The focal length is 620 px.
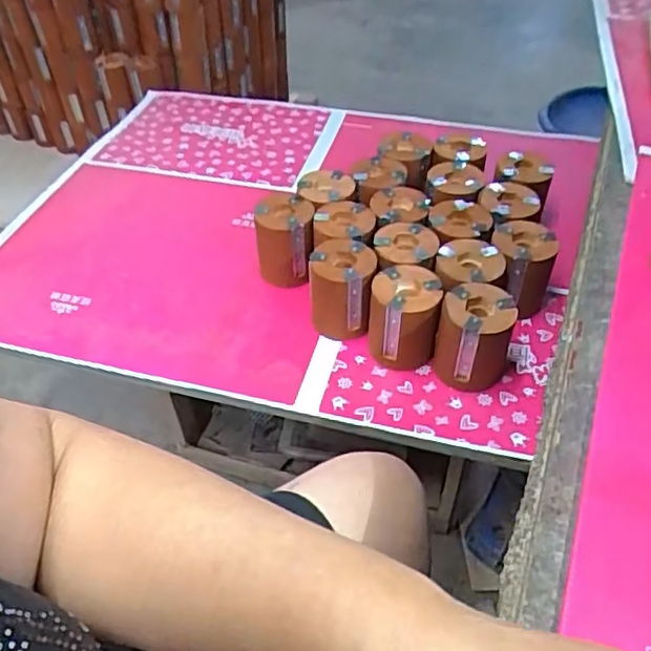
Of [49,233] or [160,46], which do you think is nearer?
[49,233]

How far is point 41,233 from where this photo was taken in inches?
37.05

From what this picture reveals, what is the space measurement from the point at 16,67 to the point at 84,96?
212 mm

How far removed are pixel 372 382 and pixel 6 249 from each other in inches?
23.10

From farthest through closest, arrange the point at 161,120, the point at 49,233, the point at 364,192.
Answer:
the point at 161,120, the point at 49,233, the point at 364,192

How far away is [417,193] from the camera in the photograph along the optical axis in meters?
0.834

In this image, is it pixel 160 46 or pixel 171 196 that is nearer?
pixel 171 196

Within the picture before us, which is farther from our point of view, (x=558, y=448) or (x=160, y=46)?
(x=160, y=46)

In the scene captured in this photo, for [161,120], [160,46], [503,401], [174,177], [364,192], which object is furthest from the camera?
[160,46]

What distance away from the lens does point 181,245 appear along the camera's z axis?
932 millimetres

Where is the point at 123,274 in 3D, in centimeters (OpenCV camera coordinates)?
(-28.9, -7.3, 88.0)

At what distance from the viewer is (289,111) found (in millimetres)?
1192

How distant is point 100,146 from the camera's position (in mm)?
1100

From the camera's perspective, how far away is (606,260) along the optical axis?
51.8 centimetres

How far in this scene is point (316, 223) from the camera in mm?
785

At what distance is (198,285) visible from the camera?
0.868 m

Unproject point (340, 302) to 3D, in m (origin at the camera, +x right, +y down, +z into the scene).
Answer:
(0.018, -0.027, 0.737)

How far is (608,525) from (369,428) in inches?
13.70

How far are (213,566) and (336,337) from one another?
0.557 m

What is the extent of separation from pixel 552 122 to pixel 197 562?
1.576 meters

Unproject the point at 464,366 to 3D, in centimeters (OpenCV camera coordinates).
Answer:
(15.6, 4.7, 69.3)

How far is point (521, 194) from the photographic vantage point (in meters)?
0.846

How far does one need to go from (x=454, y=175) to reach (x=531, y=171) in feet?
0.387
